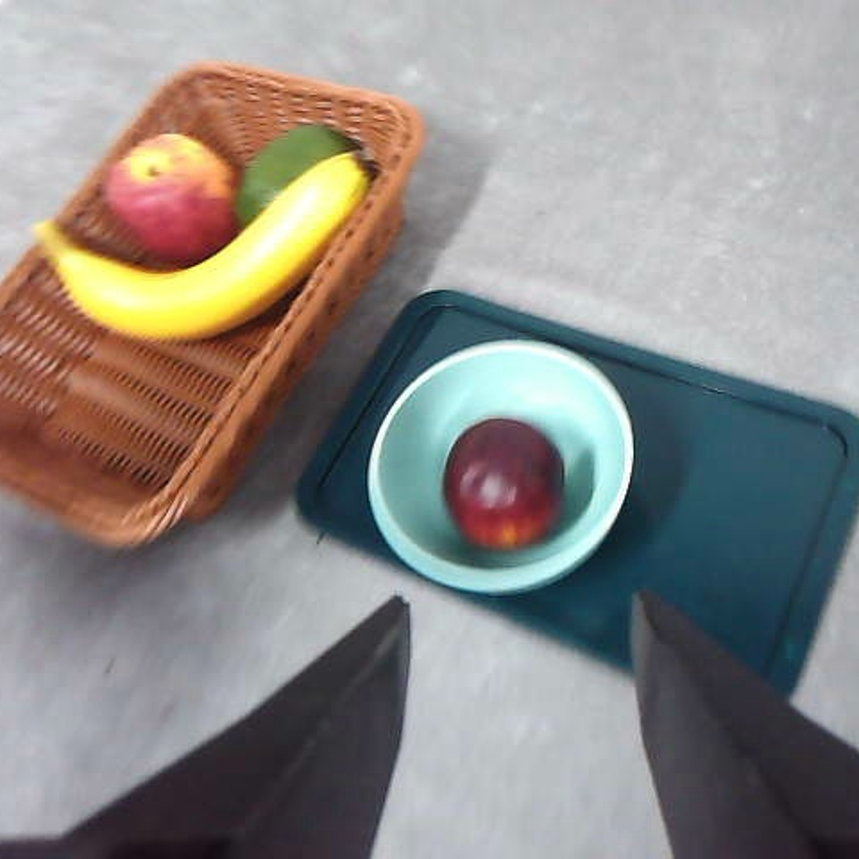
To grasp the bowl located at x=405, y=467, the gripper must open about 12 cm.
